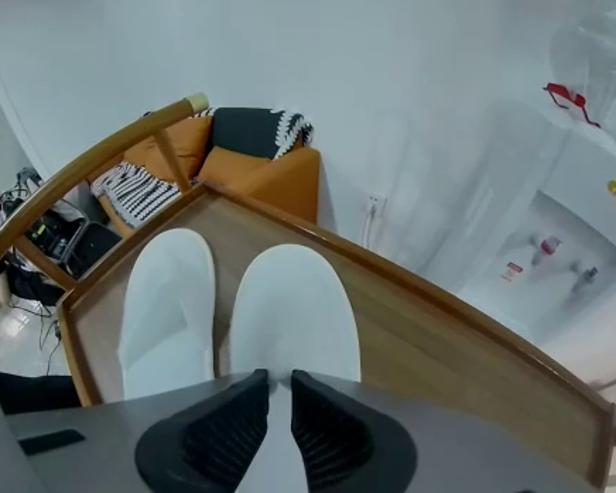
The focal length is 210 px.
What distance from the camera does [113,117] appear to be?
59.33 inches

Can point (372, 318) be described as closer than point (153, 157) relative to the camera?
Yes

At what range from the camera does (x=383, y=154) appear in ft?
2.132

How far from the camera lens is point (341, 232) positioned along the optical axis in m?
0.958

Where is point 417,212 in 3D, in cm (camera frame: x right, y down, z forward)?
(36.6, -11.7, 68.9)

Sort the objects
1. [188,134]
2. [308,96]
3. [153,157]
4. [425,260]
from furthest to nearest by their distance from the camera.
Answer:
[153,157], [188,134], [425,260], [308,96]

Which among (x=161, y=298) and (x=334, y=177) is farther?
(x=334, y=177)

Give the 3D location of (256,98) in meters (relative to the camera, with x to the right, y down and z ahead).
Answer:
(-0.194, -0.613, 0.775)

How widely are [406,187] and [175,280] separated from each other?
0.695 meters

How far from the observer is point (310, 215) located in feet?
3.057

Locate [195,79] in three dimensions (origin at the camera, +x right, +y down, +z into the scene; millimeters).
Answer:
(-538, -872, 862)

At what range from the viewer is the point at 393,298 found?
0.618 feet

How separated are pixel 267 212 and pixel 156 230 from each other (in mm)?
170

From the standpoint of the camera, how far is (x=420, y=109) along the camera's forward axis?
1.660 ft

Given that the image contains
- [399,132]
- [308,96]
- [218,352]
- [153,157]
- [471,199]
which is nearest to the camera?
[218,352]

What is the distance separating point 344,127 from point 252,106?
1.400 ft

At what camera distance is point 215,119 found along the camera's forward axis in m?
0.881

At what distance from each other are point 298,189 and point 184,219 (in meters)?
0.544

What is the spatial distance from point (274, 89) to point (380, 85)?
398mm

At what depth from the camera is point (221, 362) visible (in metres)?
0.154

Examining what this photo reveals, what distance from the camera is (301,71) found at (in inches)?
24.23

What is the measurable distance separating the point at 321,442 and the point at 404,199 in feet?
2.432

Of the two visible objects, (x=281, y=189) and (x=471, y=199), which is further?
(x=281, y=189)
